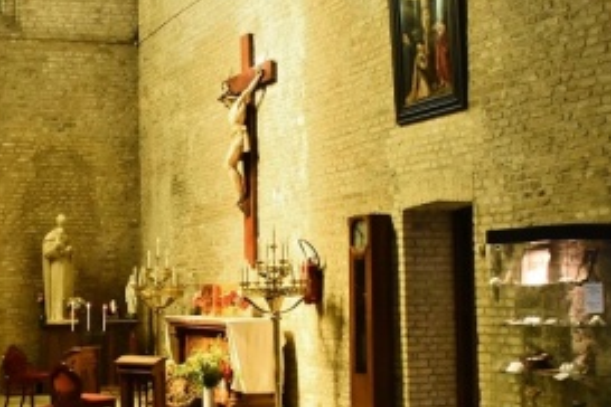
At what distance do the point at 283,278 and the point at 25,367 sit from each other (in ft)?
13.0

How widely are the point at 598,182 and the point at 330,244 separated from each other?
355cm

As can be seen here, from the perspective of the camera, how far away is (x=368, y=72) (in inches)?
399

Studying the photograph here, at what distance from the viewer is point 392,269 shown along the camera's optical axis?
380 inches

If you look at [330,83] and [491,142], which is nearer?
[491,142]

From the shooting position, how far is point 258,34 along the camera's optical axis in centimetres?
1234

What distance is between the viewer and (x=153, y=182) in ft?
51.5

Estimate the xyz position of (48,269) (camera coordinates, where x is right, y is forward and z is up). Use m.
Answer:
(-3.62, 14.98, -0.93)

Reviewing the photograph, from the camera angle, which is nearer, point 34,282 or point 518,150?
point 518,150

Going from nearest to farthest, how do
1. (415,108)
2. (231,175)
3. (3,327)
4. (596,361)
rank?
(596,361)
(415,108)
(231,175)
(3,327)

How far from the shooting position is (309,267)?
34.8 ft

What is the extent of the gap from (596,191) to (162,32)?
9.16 meters

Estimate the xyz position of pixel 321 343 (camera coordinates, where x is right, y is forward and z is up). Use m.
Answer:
(0.15, 10.62, -1.36)

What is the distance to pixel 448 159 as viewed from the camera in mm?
9031

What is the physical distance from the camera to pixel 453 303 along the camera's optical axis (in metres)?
9.71

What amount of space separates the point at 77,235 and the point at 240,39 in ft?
15.7

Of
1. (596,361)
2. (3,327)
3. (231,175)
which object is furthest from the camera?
(3,327)

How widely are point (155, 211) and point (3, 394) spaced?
3.39 meters

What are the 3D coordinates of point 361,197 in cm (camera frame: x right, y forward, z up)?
(50, 1014, 5)

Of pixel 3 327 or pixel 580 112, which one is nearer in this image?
pixel 580 112

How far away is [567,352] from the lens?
7.69m

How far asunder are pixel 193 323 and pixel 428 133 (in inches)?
156

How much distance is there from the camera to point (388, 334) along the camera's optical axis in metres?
9.59
